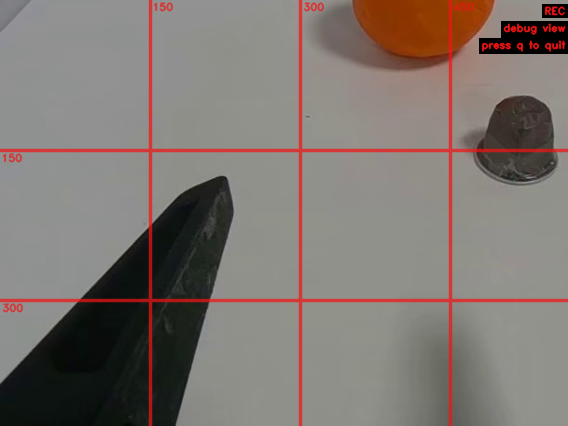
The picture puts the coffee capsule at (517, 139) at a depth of 10.2 inches.
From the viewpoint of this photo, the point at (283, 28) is 15.6 inches away.
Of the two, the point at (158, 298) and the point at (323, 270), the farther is the point at (323, 270).
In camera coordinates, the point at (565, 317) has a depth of 8.7 inches.
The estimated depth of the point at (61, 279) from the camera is 11.0 inches.
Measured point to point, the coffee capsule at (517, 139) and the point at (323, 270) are 4.2 inches apart.
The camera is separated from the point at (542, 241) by 9.8 inches.
